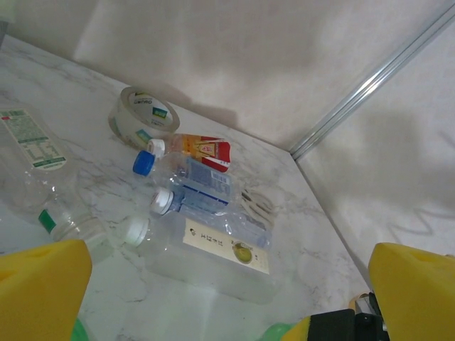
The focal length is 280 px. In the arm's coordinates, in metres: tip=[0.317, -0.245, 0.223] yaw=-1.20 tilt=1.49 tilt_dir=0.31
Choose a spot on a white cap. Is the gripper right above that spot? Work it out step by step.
White cap: at (161, 200)
Where the gripper would land: below the image
Gap right in the image ≈ 0.022 m
Gap up in the image ≈ 0.191 m
Image right, in the arm's axes = (cos(yaw), sin(yaw)) = (cos(-1.20), sin(-1.20)) = (0.362, -0.932)
Image up, in the arm's axes = (-sin(yaw), cos(yaw)) = (0.932, 0.362)
Move = gap right * image right + gap up * image up = 0.022 * (0.362, -0.932) + 0.191 * (0.932, 0.362) = (0.186, 0.049) m
Target = tip + move = (0.317, -0.245) + (0.186, 0.049) = (0.503, -0.196) m
Distance to move = sqrt(0.186^2 + 0.049^2) = 0.192 m
Lined up (within 0.02 m)? 0.192 >= 0.02, so no
